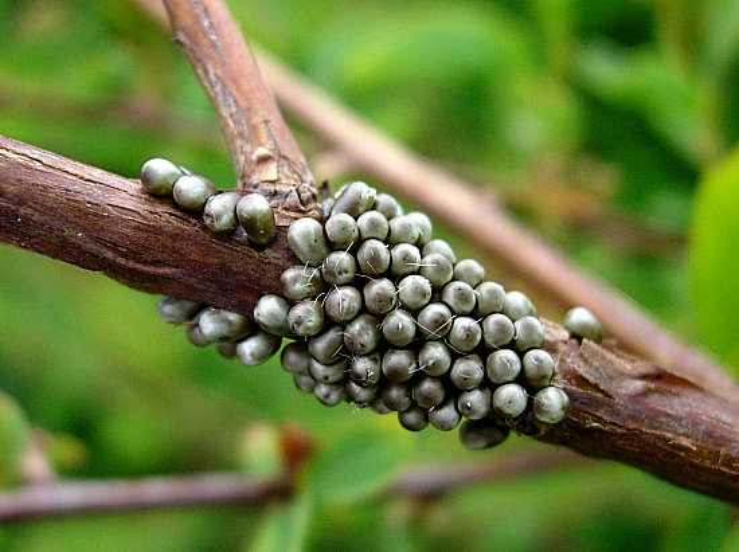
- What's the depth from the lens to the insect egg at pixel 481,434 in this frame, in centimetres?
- 3.8 cm
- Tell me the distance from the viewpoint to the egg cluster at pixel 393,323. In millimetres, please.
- 36 mm
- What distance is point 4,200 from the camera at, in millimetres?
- 35 mm
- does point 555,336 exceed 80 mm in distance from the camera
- nope
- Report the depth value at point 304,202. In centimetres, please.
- 3.8 cm
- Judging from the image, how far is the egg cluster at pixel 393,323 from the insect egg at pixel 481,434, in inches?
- 0.2 in
